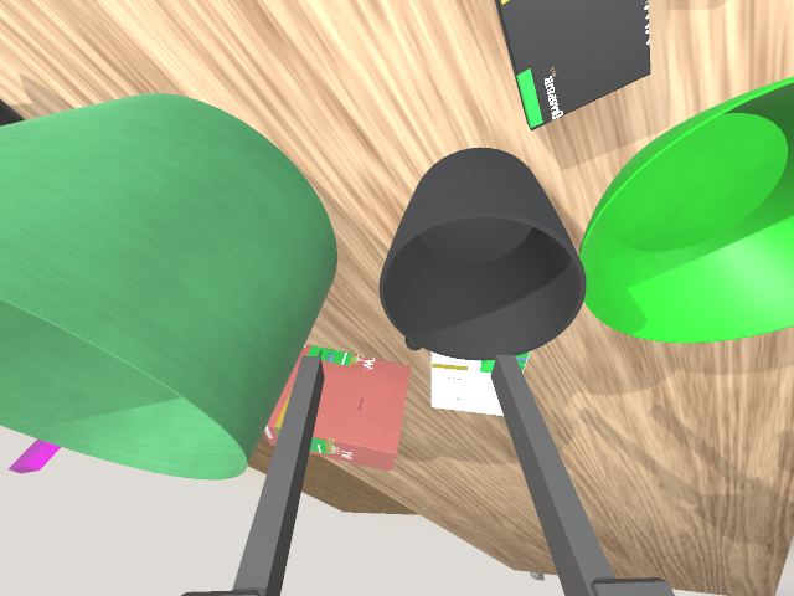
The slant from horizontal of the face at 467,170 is 87 degrees.
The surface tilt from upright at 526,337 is 1 degree.
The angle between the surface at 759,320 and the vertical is 19 degrees.
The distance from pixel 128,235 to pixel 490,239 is 20.9 cm.
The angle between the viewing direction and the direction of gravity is 44 degrees.
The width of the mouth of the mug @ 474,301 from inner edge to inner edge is 9.5 cm.
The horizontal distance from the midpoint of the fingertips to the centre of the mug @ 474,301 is 3.0 cm.
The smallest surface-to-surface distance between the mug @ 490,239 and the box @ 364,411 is 12.3 cm.
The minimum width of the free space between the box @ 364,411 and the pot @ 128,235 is 4.6 cm.
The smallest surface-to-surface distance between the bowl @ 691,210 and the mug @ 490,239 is 0.5 cm.
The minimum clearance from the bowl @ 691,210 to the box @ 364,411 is 20.8 cm.
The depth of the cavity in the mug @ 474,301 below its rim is 9.0 cm.
